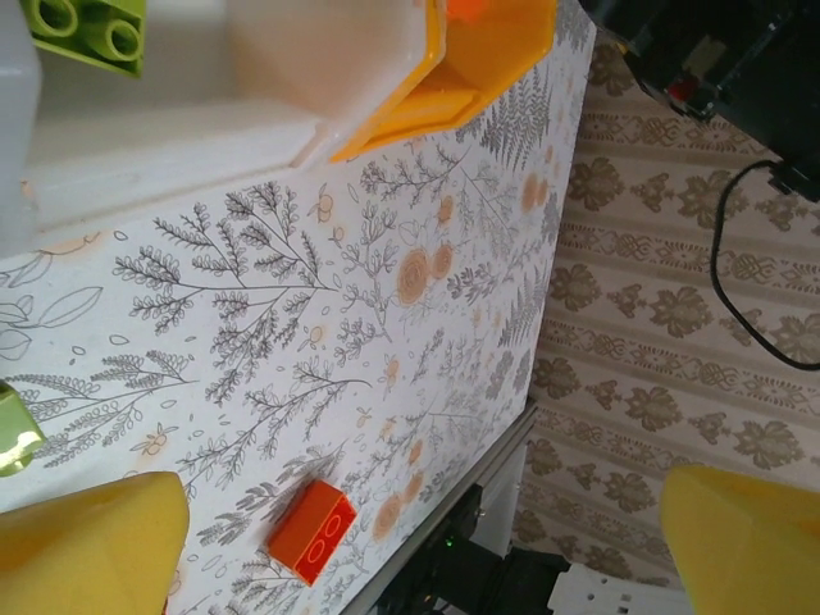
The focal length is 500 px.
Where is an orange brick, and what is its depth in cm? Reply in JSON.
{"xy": [311, 531], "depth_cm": 27.7}
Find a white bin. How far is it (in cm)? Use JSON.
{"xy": [165, 142], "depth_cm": 12.7}
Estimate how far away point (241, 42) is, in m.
0.177
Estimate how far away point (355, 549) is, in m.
0.371
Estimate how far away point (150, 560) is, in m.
0.082
